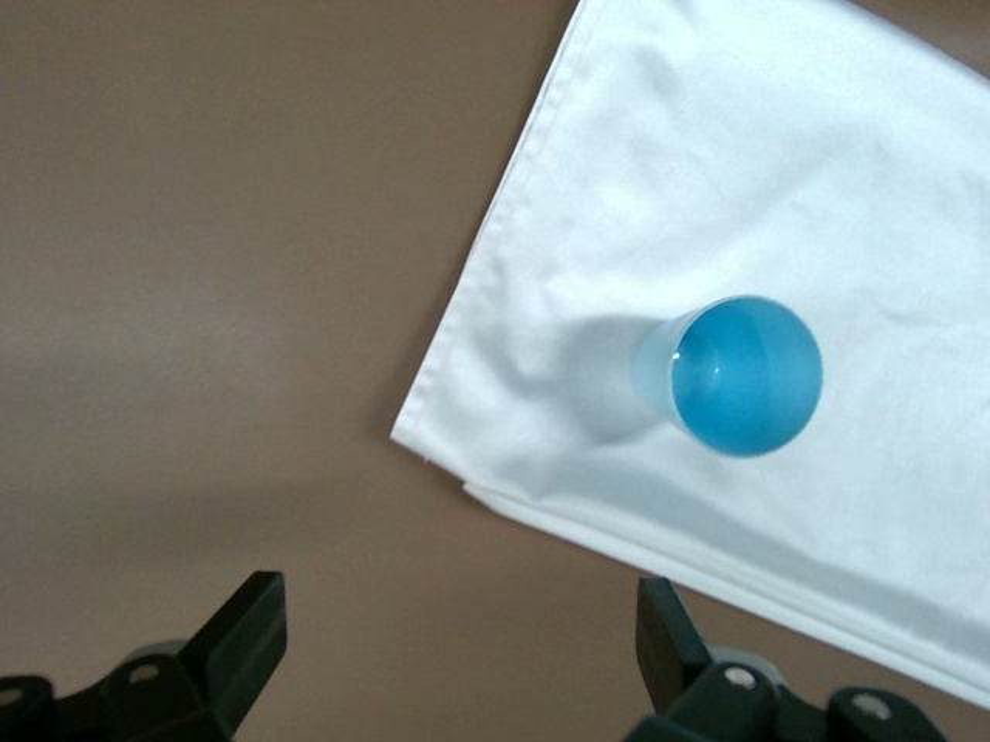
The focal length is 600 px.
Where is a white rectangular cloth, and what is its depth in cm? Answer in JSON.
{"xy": [785, 150], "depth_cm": 35.6}
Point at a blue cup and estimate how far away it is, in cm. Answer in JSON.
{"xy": [730, 370], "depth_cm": 34.4}
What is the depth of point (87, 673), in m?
0.336
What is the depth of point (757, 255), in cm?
35.9
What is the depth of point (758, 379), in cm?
31.9
